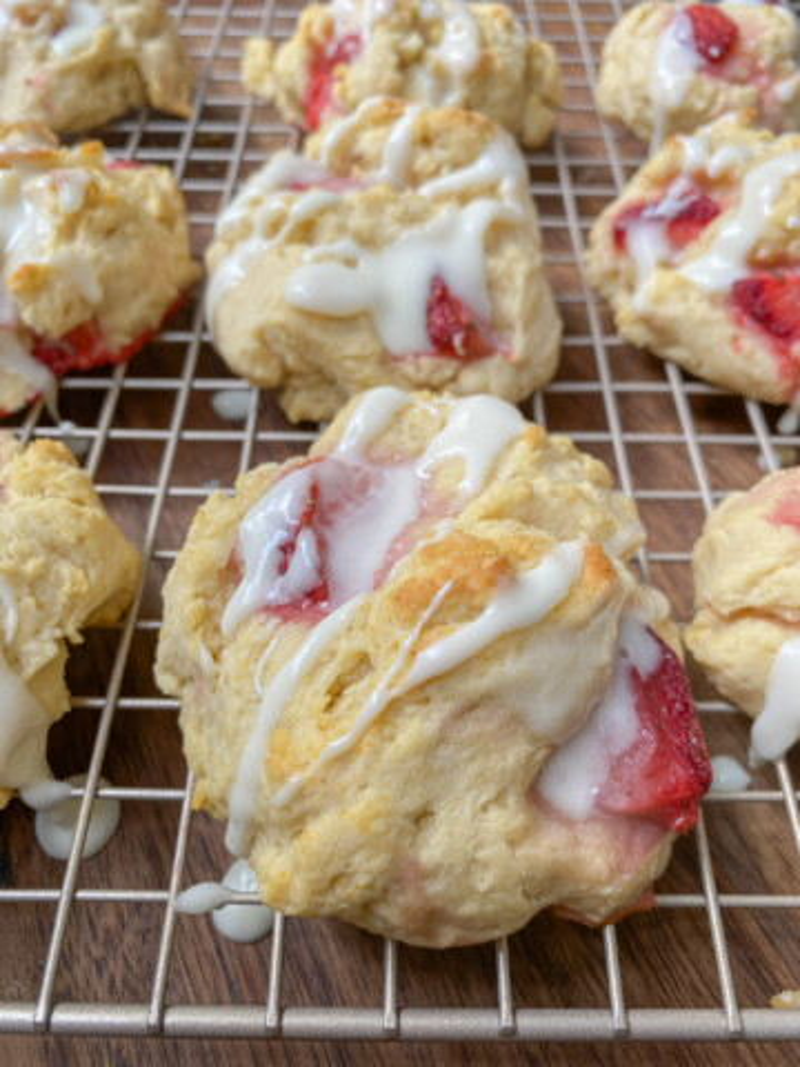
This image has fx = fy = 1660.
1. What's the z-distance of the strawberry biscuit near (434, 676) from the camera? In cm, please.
20.3
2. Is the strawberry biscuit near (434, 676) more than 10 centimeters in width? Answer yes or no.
No
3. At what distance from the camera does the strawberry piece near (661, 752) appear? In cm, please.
21.0
